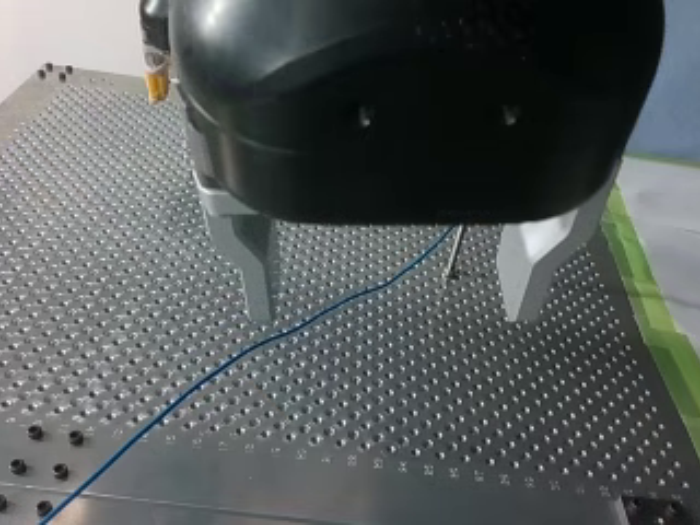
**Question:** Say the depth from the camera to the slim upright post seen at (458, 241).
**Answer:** ~27.6 in

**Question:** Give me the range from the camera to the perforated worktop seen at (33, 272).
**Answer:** ~24.9 in

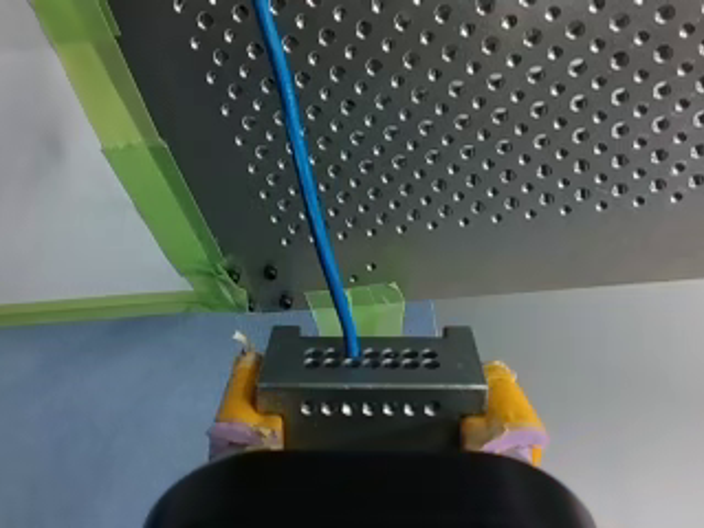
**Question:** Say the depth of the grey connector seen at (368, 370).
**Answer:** ~4.7 in

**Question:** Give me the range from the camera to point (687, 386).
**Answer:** ~22.6 in

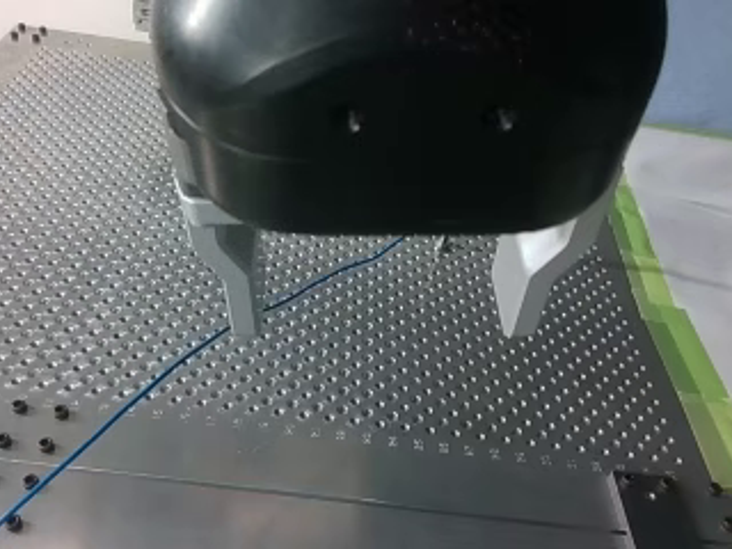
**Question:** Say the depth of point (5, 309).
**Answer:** ~22.3 in

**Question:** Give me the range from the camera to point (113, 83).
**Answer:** ~35.2 in

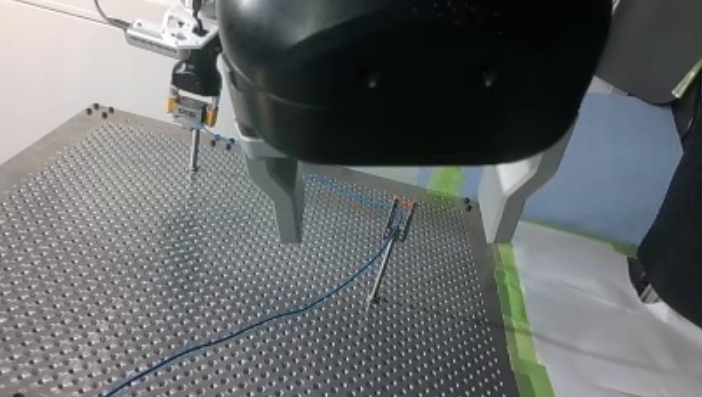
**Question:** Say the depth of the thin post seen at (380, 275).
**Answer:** ~28.9 in

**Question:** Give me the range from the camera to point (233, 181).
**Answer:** ~37.2 in

